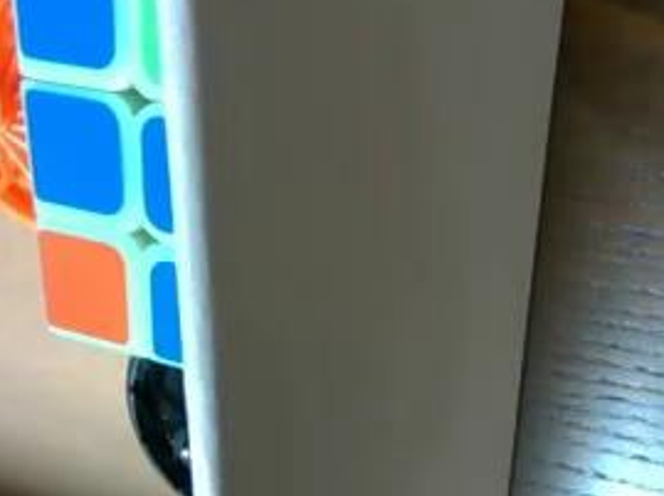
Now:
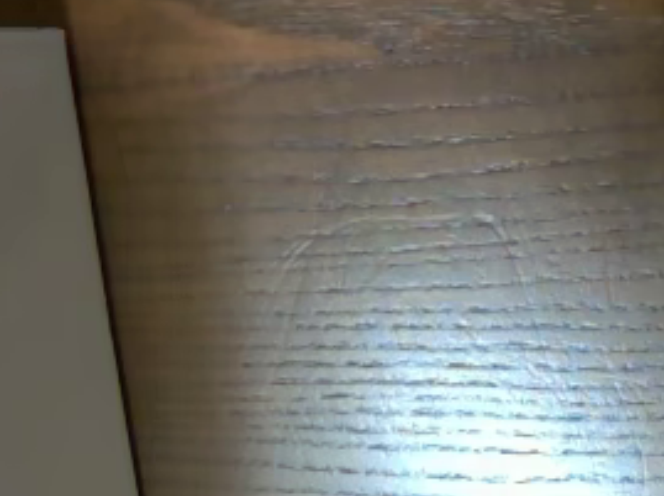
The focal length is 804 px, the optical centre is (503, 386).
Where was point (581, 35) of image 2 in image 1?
out of view
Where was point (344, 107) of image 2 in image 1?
out of view
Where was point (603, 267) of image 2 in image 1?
out of view
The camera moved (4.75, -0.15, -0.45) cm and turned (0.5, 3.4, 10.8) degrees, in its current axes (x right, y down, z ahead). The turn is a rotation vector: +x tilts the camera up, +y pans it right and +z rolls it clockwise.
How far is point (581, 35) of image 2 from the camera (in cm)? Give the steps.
Same point in image 1: out of view, so can't triangulate
Depth ~ 13.1 cm
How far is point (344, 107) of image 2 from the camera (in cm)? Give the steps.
Same point in image 1: out of view, so can't triangulate
Depth ~ 14.3 cm
